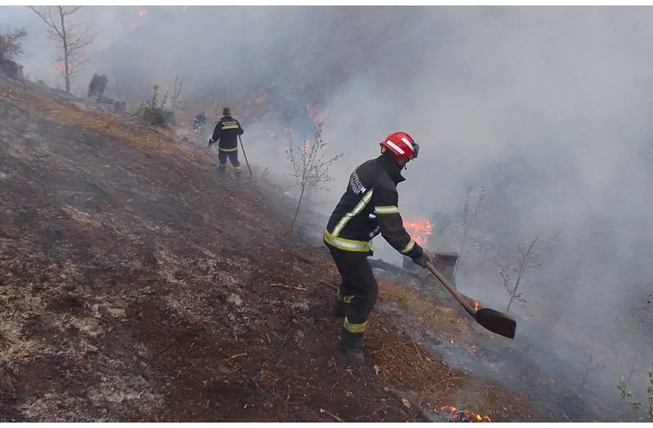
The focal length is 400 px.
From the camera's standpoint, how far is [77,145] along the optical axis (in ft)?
22.1

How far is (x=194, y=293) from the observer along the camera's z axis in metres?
3.94

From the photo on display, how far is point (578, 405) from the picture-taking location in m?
4.40

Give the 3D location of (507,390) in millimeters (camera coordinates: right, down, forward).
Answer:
(1863, 1815, 4102)

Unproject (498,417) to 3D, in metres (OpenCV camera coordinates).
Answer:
(1.57, 1.85, 3.62)

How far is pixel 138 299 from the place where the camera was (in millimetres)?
3605

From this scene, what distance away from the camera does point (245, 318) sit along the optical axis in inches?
152

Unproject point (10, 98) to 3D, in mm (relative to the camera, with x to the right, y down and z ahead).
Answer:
(-5985, -2197, 7559)

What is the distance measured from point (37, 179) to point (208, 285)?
9.34 ft

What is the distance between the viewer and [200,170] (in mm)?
8250

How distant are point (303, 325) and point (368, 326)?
2.52 feet

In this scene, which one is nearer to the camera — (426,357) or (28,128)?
(426,357)

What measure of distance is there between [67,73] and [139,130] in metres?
8.81

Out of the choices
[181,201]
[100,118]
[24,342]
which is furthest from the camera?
[100,118]

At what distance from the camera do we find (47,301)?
3.21 metres

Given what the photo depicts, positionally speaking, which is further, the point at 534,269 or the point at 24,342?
the point at 534,269

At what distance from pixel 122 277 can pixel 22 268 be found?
0.79 metres

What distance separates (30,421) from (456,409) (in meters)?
3.17

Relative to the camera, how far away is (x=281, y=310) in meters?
4.17

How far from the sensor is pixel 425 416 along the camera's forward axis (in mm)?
3297

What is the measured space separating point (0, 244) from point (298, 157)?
1238 centimetres

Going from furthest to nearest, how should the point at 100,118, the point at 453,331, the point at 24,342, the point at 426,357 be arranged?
1. the point at 100,118
2. the point at 453,331
3. the point at 426,357
4. the point at 24,342

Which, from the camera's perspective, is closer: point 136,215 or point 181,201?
point 136,215
